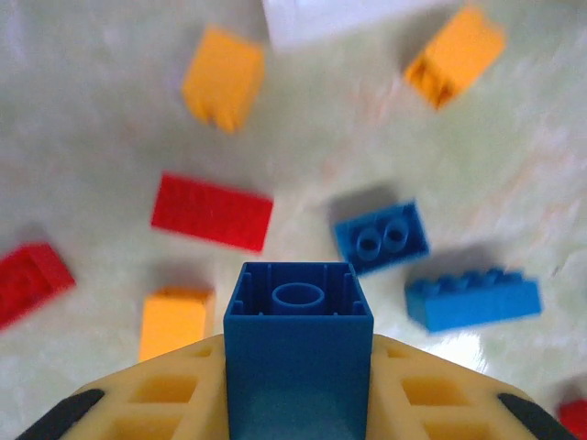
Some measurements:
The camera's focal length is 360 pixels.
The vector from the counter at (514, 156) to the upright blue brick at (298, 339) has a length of 218 mm.
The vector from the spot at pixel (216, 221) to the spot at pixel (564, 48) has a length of 243 mm.
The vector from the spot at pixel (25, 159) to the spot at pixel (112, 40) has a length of 88 mm.
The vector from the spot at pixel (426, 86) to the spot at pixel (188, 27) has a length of 148 mm.
